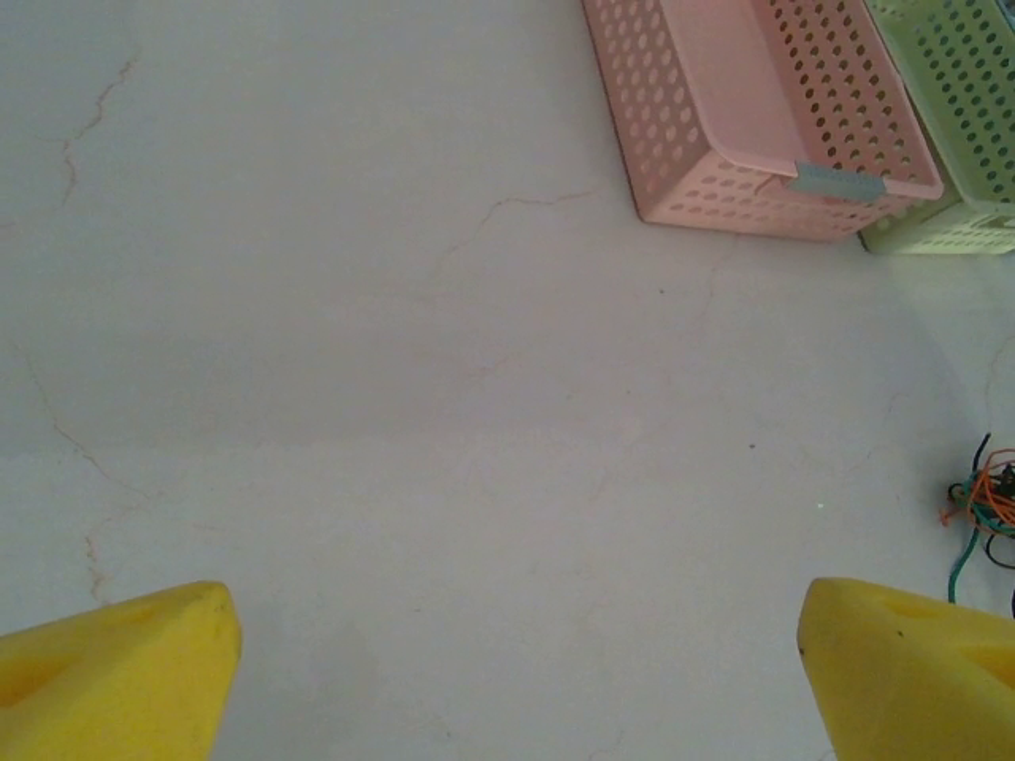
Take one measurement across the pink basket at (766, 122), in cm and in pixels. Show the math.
Actual span ≈ 21.9 cm
Opposite edges: (616, 120), (915, 120)
Apparent span = 915 − 616 = 299 px
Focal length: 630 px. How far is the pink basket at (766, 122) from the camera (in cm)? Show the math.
Distance = focal length × actual span ÷ apparent span = 630 × 21.9 ÷ 299 = 46.1 cm
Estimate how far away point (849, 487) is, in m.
0.406
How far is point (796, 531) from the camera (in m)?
0.377
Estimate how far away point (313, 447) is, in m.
0.290
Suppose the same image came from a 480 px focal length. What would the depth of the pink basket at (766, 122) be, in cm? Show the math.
Distance = focal length × actual span ÷ apparent span = 480 × 21.9 ÷ 299 = 35.2 cm
